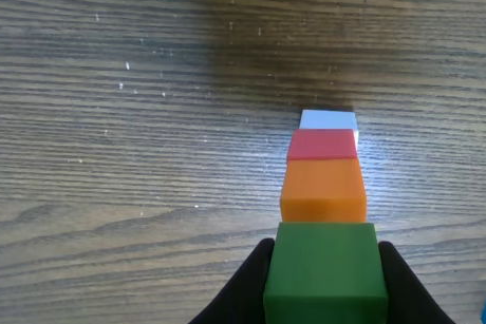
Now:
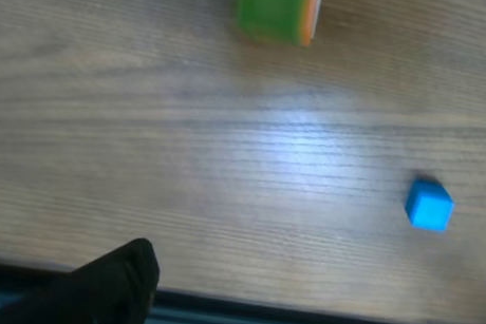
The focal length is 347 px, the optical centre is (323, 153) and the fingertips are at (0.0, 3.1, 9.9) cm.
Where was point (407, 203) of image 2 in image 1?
[484, 316]
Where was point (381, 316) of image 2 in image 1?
out of view
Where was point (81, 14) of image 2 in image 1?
[62, 171]
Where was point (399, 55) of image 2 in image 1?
[465, 164]
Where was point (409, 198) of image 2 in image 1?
out of view
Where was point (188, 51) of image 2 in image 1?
[196, 193]
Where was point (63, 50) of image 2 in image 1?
[51, 211]
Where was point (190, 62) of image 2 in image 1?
[201, 205]
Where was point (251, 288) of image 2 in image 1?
out of view
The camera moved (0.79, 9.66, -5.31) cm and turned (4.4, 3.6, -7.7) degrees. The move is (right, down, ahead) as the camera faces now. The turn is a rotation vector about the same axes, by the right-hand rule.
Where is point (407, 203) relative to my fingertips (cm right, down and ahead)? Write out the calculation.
In image 1: (484, 316)
Lens distortion: small
Without the rotation = (484, 316) rotated by (-4.4, -3.6, 7.7) degrees = (439, 364)
Disparity in y = 364 - 203 = 161 px
Pixels from centre = 364 - 153 = 211 px
Depth = (focal length * move down - pixels from centre * move ahead) / disparity = (347 * 9.66 - 211 * (-5.31)) / 161 = (3352.02 - (-1120.41)) / 161 = 4472.43 / 161 = 27.8 cm
Right of the camera = (x - centre x) * depth / focal length = (407 - 323) * 27.8 / 347 = 6.7 cm
Down from the camera = (y - centre y) * depth / focal length = (203 - 153) * 27.8 / 347 = 4.0 cm
From the fingertips = (right, down, depth) - fingertips = (6.7, 4.0, 27.8) - (0.0, 3.1, 9.9) = (6.7, 0.9, 17.9) cm
Between the fingers? no
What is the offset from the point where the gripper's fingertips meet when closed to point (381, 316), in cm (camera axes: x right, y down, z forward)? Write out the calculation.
In image 1: out of view, so can't triangulate
Depth: about 32.0 cm
Right of the camera = (x - centre x) * depth / focal length = (381 - 323) * 32.0 / 347 = 5.3 cm
Down from the camera = (y - centre y) * depth / focal length = (316 - 153) * 32.0 / 347 = 15.0 cm
From the fingertips = (right, down, depth) - fingertips = (5.3, 15.0, 32.0) - (0.0, 3.1, 9.9) = (5.3, 11.9, 22.1) cm
Between the fingers? no
